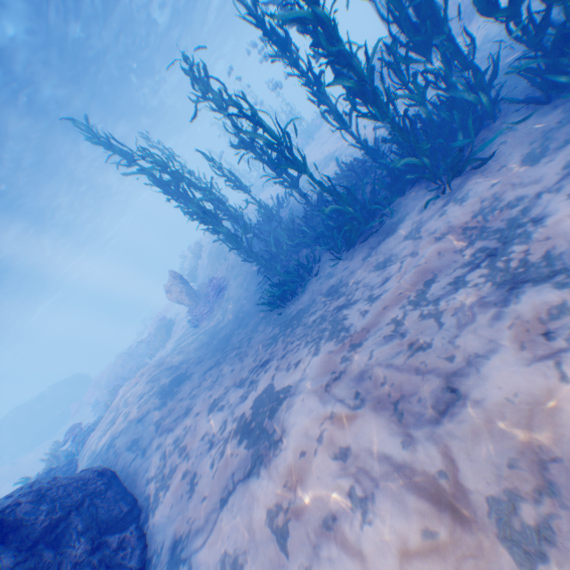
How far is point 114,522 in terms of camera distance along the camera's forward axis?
5.32m

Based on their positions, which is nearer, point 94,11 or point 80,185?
point 94,11

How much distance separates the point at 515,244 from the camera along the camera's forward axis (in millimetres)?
3869

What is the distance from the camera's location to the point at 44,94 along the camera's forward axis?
14320 millimetres

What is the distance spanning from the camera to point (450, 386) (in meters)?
2.90

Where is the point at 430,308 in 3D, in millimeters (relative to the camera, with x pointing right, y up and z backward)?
(1981, -321, -3877)

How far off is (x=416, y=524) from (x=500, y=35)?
12.6 m

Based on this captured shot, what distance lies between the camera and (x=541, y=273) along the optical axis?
10.6 feet

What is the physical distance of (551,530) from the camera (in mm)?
2072

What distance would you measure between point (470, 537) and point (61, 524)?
605cm

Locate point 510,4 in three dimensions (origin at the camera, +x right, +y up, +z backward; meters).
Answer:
(3.69, 4.58, -4.66)

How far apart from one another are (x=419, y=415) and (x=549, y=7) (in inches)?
262

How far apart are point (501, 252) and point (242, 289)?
31.3 ft

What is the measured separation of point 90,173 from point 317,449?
3051 cm

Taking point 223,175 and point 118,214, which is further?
point 118,214

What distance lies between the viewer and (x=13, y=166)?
52.4ft

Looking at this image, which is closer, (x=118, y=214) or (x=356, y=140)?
(x=356, y=140)

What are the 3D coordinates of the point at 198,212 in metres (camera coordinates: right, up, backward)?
(-2.71, 2.27, -8.91)

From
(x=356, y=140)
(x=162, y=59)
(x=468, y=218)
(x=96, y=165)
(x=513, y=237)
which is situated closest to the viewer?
(x=513, y=237)

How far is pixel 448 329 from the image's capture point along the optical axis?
133 inches

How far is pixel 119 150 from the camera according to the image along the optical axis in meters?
9.72

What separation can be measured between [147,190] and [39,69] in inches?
1563

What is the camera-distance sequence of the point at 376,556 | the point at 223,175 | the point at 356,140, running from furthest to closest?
the point at 223,175, the point at 356,140, the point at 376,556
